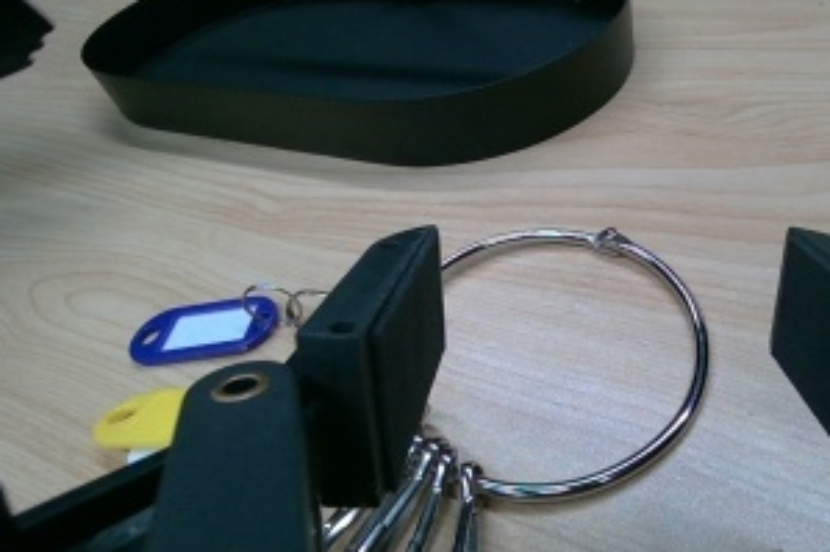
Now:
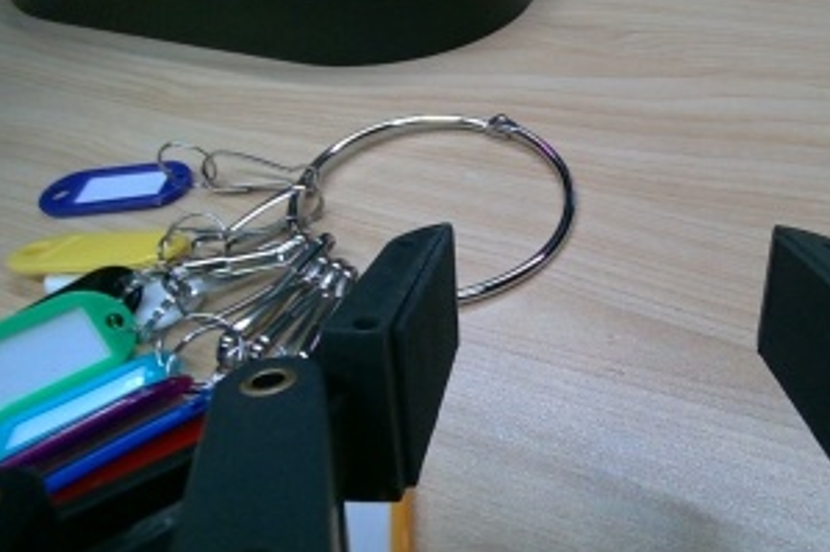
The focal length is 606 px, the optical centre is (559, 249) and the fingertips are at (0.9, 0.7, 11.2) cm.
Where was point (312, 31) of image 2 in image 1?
[398, 134]
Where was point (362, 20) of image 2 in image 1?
[450, 120]
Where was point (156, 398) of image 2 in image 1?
out of view
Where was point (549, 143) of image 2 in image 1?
[668, 263]
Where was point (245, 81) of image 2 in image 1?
[332, 190]
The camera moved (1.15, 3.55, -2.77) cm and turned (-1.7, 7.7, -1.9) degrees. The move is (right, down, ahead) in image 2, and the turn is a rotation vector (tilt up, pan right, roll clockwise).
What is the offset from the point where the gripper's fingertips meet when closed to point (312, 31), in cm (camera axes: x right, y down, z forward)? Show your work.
In image 1: (398, 134)
Lens distortion: small
Corrected for the turn = (398, 134) rotated by (1.7, -7.7, 1.9) degrees = (310, 102)
Shift in y = 102 - 31 = 71 px
Pixels from centre = 102 - 249 = -147 px
Depth = (focal length * move down - pixels from centre * move ahead) / shift = (606 * 3.55 - (-147) * (-2.77)) / 71 = (2151.3 - 407.19) / 71 = 1744.11 / 71 = 24.6 cm
Right of the camera = (x - centre x) * depth / focal length = (312 - 559) * 24.6 / 606 = -10.0 cm
Down from the camera = (y - centre y) * depth / focal length = (31 - 249) * 24.6 / 606 = -8.8 cm
Offset = (right, down, depth) - fingertips = (-10.0, -8.8, 24.6) - (0.9, 0.7, 11.2) = (-10.9, -9.5, 13.4) cm
If I closed now, would that point be between the fingertips? no
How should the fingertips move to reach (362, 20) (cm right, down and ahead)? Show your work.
In image 1: (450, 120)
Lens distortion: small
Corrected for the turn = (450, 120) rotated by (1.7, -7.7, 1.9) degrees = (367, 91)
Shift in y = 91 - 20 = 71 px
Pixels from centre = 91 - 249 = -158 px
Depth = (focal length * move down - pixels from centre * move ahead) / shift = (606 * 3.55 - (-158) * (-2.77)) / 71 = (2151.3 - 437.66) / 71 = 1713.64 / 71 = 24.1 cm
Right of the camera = (x - centre x) * depth / focal length = (362 - 559) * 24.1 / 606 = -7.8 cm
Down from the camera = (y - centre y) * depth / focal length = (20 - 249) * 24.1 / 606 = -9.1 cm
Offset = (right, down, depth) - fingertips = (-7.8, -9.1, 24.1) - (0.9, 0.7, 11.2) = (-8.7, -9.8, 12.9) cm
If I closed now, would that point be between the fingertips? no
